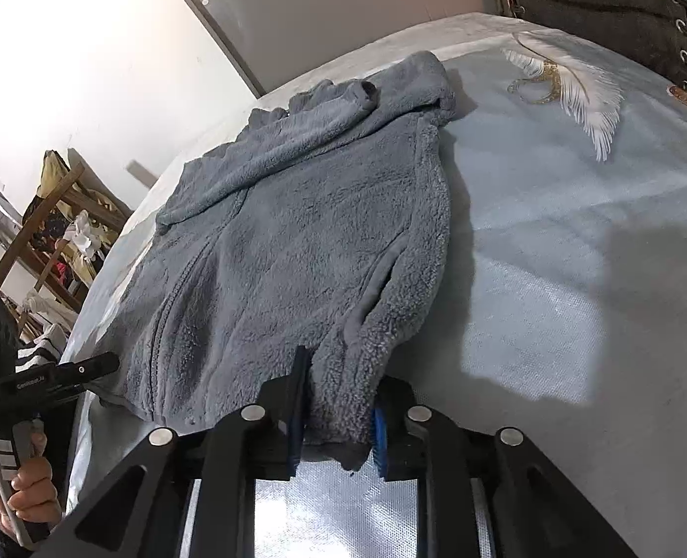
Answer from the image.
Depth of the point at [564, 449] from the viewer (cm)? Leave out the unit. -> 7.1
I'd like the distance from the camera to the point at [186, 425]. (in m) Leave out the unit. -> 0.138
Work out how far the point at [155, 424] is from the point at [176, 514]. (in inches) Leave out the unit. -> 5.7
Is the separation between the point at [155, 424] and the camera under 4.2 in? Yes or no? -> no
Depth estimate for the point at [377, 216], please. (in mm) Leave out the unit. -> 159
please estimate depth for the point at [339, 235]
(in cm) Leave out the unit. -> 16.3
